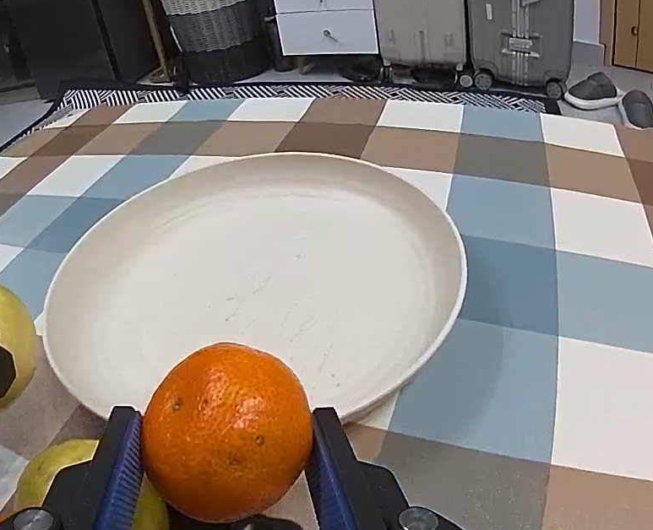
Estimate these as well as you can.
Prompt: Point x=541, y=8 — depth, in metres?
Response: 1.387 metres.

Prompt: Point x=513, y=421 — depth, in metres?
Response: 0.186 metres.

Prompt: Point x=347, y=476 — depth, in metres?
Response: 0.091 metres.

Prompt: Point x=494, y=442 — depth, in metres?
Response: 0.179 metres.

